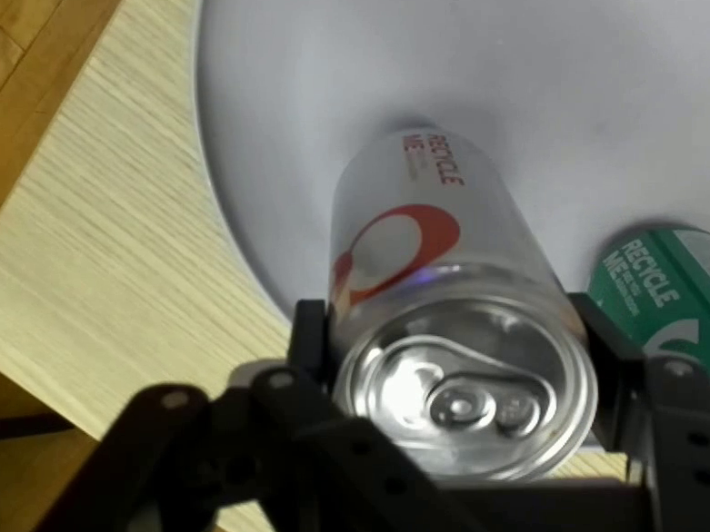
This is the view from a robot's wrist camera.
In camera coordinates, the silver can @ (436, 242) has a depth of 15.0cm.
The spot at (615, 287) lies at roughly 22.3cm from the camera.
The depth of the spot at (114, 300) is 28.7cm.
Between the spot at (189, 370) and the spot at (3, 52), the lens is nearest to the spot at (189, 370).
